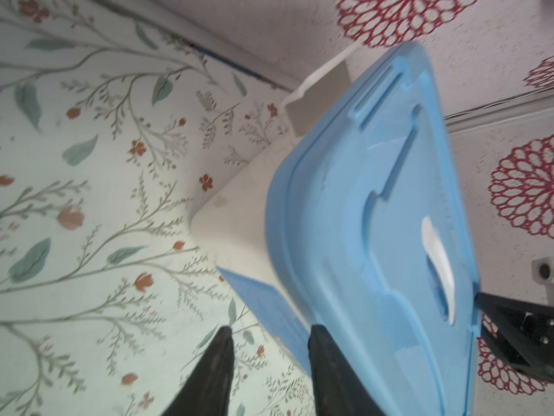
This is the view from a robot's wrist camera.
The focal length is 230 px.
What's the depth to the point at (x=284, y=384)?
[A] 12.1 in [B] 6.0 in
[A] 12.1 in
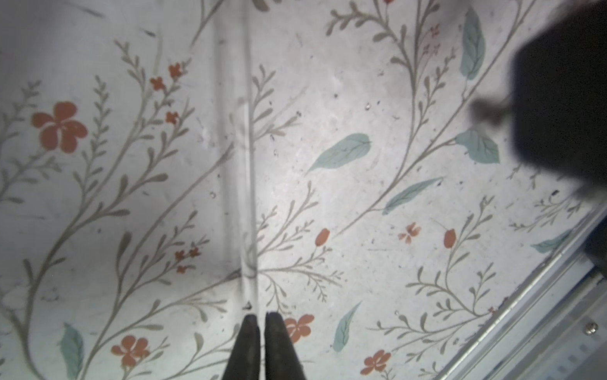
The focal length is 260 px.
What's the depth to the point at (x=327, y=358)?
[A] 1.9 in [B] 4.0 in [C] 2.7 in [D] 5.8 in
[D] 5.8 in
